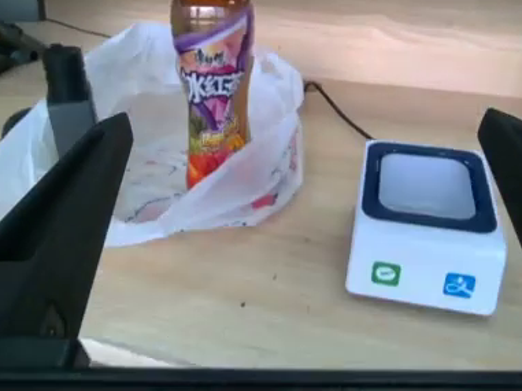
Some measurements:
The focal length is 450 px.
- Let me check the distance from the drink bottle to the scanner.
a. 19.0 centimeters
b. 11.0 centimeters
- a.
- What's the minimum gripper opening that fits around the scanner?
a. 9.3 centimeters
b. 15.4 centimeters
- a.
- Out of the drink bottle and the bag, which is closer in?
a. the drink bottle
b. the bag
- a.
